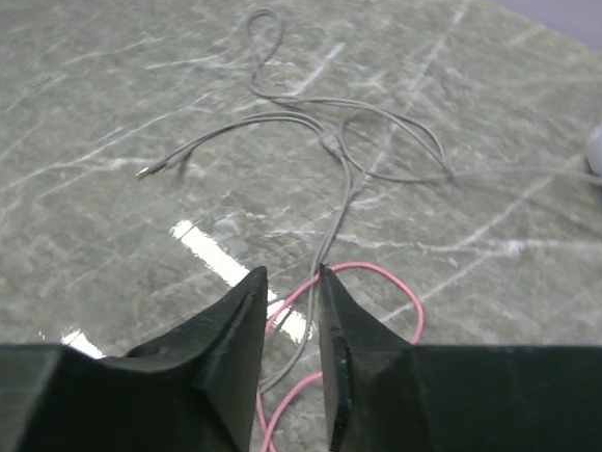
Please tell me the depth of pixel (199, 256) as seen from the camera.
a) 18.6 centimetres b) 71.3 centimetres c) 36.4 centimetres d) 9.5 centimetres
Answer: c) 36.4 centimetres
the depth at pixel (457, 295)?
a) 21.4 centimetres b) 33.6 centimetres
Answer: b) 33.6 centimetres
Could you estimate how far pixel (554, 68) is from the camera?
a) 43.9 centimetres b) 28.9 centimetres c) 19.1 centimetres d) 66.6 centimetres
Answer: a) 43.9 centimetres
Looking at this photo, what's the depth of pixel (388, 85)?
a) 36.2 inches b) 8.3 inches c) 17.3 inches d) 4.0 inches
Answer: c) 17.3 inches
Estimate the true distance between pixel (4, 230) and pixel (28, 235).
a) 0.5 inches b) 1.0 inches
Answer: b) 1.0 inches
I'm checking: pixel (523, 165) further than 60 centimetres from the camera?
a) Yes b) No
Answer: b) No
